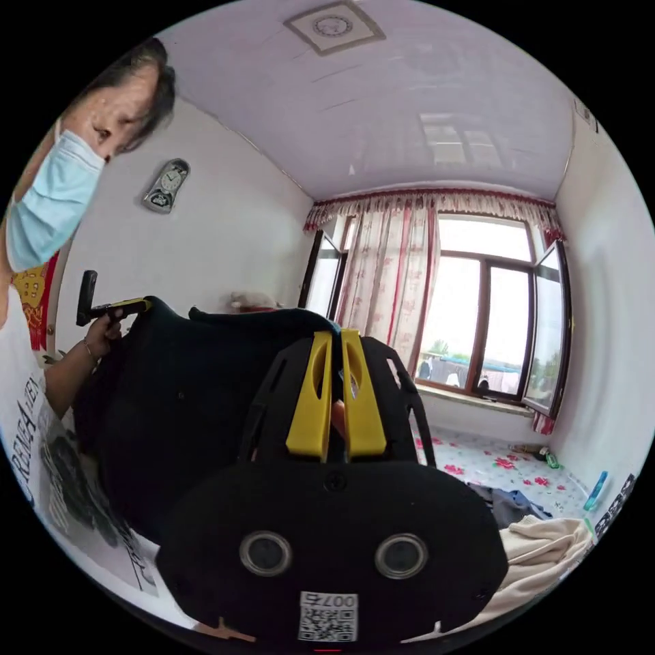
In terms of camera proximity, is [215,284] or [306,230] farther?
[306,230]

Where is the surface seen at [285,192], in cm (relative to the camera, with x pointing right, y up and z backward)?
(-60.5, 198.2, -222.9)

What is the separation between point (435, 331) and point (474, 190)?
1886 mm

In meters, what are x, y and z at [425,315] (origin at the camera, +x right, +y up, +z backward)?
(1.087, 0.205, -1.997)

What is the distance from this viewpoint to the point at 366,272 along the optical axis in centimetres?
237.0

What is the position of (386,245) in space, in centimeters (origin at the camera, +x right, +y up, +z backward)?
(74.1, 112.4, -225.2)

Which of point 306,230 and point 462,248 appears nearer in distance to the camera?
point 462,248

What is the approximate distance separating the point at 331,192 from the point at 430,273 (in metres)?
1.889

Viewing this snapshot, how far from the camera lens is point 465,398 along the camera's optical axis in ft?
5.606

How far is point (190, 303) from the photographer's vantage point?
1.611 meters

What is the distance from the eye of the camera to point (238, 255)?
6.360 ft

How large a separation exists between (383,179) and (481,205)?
1294 mm

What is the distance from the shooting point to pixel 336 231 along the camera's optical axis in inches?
103.83

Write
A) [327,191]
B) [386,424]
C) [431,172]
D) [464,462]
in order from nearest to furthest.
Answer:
[386,424]
[464,462]
[431,172]
[327,191]

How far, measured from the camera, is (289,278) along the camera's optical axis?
2.606m

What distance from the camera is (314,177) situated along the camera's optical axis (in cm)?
216.6

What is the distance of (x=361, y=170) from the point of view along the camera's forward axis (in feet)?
6.318

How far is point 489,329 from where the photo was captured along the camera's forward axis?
1751 mm

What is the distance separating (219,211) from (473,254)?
2969 mm

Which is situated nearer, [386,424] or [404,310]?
[386,424]

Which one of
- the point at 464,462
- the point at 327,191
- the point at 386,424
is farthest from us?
the point at 327,191

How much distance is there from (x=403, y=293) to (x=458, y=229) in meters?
1.185

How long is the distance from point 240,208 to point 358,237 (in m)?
1.566
